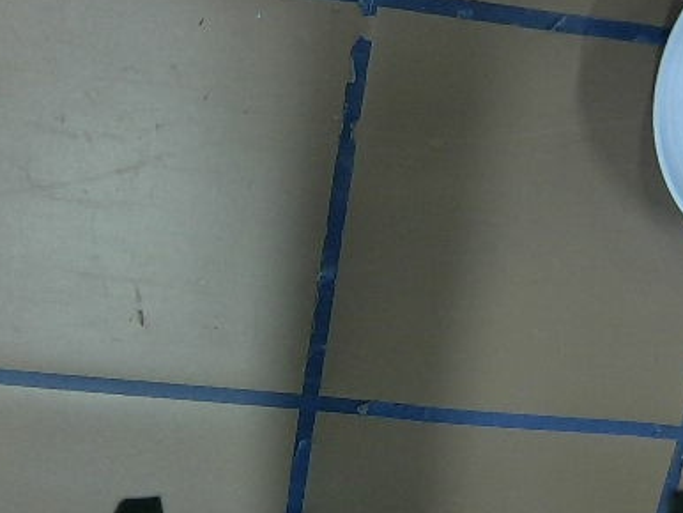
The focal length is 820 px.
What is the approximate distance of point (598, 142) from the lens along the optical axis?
0.460 m

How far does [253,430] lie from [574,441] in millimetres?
201

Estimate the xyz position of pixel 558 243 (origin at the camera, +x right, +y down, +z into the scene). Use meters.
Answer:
(0.127, -0.008, 0.478)

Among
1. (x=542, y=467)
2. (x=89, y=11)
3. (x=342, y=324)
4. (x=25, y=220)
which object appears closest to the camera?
(x=89, y=11)

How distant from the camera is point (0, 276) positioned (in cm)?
45.9

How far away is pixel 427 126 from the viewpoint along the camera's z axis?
44.9cm

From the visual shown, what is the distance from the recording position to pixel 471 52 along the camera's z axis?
0.438 m

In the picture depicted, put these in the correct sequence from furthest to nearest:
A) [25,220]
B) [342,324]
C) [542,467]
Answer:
[542,467] → [342,324] → [25,220]

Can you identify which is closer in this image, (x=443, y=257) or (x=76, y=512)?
(x=443, y=257)

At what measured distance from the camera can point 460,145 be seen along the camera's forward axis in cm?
45.4

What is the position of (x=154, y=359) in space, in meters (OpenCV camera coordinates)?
(-0.109, 0.060, 0.482)

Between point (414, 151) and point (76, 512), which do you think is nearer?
point (414, 151)

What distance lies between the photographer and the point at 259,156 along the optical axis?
44.7cm

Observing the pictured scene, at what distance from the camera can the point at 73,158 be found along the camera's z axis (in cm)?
44.0

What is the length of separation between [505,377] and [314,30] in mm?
237

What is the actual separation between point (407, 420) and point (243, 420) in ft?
0.329

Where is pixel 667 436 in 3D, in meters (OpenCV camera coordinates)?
(0.208, 0.114, 0.527)

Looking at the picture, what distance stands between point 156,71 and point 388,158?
0.437 ft

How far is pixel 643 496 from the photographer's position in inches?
21.26

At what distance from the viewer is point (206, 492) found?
0.514 meters

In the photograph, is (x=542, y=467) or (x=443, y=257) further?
(x=542, y=467)

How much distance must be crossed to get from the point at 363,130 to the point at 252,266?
0.100m

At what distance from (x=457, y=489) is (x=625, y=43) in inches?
11.39
